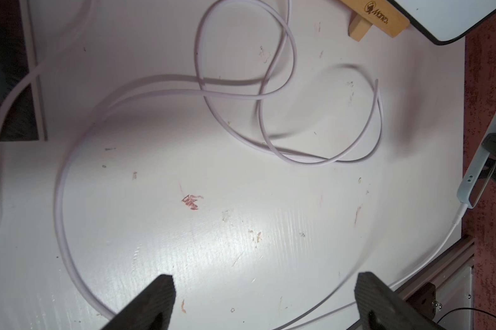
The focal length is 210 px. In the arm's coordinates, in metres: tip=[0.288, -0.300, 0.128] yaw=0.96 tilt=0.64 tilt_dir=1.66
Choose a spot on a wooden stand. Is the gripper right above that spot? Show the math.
Wooden stand: at (377, 12)
Spot straight below the gripper: (203, 213)
Gap right in the image ≈ 0.164 m
Gap up in the image ≈ 0.184 m
Image right, in the arm's axes = (cos(yaw), sin(yaw)) = (cos(0.96), sin(0.96)) = (0.574, 0.819)
Image up, in the arm's axes = (-sin(yaw), cos(yaw)) = (-0.819, 0.574)
Move = gap right · image right + gap up · image up = 0.164 · (0.574, 0.819) + 0.184 · (-0.819, 0.574) = (-0.057, 0.240) m
Goal = tip + move = (0.288, -0.300) + (-0.057, 0.240) = (0.231, -0.060) m
Distance to move = √((-0.057)² + 0.240²) = 0.247 m
Lined up (within 0.02 m)? 0.247 ≥ 0.02, so no
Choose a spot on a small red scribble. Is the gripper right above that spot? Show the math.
Small red scribble: at (191, 202)
Spot straight below the gripper: (203, 213)
Gap right in the image ≈ -0.010 m
Gap up in the image ≈ 0.010 m
Image right, in the arm's axes = (cos(yaw), sin(yaw)) = (cos(0.96), sin(0.96)) = (0.574, 0.819)
Image up, in the arm's axes = (-sin(yaw), cos(yaw)) = (-0.819, 0.574)
Move = gap right · image right + gap up · image up = -0.010 · (0.574, 0.819) + 0.010 · (-0.819, 0.574) = (-0.014, -0.002) m
Goal = tip + move = (0.288, -0.300) + (-0.014, -0.002) = (0.274, -0.302) m
Distance to move = √((-0.014)² + (-0.002)²) = 0.014 m
Lined up (within 0.02 m)? 0.014 < 0.02, so yes
